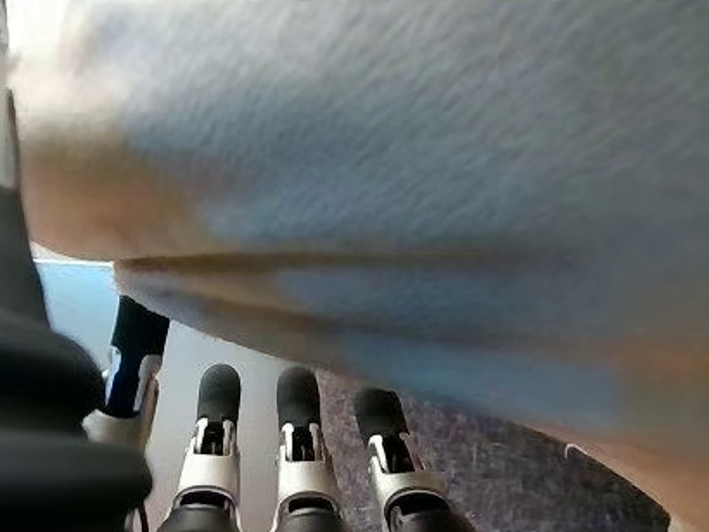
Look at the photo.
Measured from the camera, pixel [488, 102] is 6.0 cm away.
The estimated distance from pixel [550, 510] to the cushion seen at [452, 149] is 30.7 cm.
Pixel [550, 510] has a depth from the camera of 31.1 cm.
The cushion seen at [452, 149] is at a depth of 6.2 cm.
